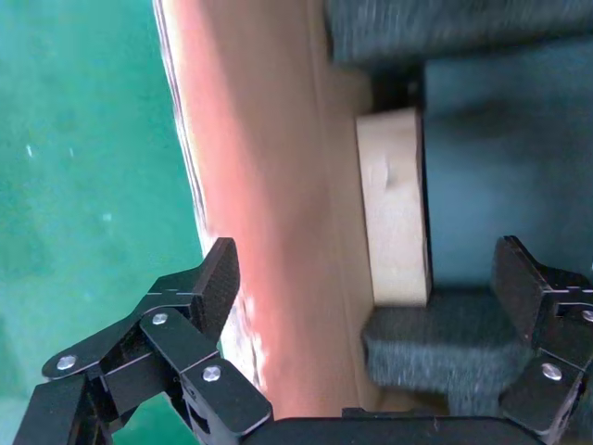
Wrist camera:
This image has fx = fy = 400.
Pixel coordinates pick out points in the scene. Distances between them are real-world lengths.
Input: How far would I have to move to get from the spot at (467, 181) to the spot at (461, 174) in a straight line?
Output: The direct distance between the spot at (467, 181) and the spot at (461, 174) works out to 0.008 m.
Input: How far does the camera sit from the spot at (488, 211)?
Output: The spot at (488, 211) sits 0.377 m from the camera.
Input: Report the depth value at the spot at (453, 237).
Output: From the viewpoint of this photo, the spot at (453, 237) is 0.397 m away.
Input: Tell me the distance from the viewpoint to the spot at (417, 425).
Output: The camera's distance to the spot at (417, 425) comes out to 0.070 m.
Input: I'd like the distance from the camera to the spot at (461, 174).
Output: The photo places the spot at (461, 174) at a depth of 0.379 m.
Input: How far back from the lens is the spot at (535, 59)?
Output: The camera's distance to the spot at (535, 59) comes out to 0.327 m.
